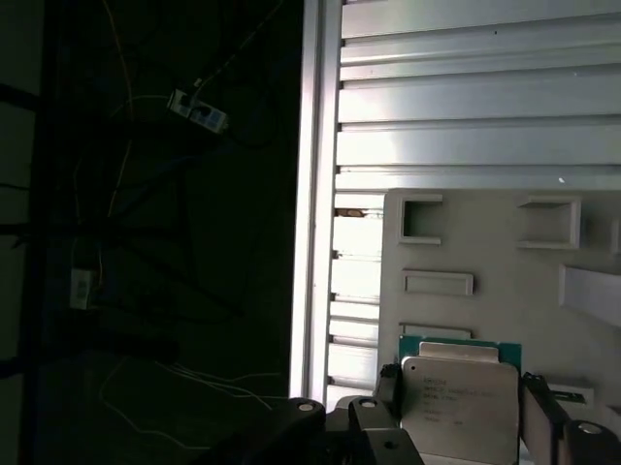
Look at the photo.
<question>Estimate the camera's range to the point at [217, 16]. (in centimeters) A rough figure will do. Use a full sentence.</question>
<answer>The range from the camera to the point at [217, 16] is 128 cm.</answer>
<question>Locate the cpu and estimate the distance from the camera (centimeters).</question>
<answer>[461, 412], 15 cm</answer>
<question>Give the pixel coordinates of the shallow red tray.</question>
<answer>I can't tell, because I don't see any shallow red tray.</answer>
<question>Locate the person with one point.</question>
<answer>The camera can't see the person from here.</answer>
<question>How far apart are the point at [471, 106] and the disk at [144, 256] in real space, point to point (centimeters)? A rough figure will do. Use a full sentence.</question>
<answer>The camera can't see the disk from here.</answer>
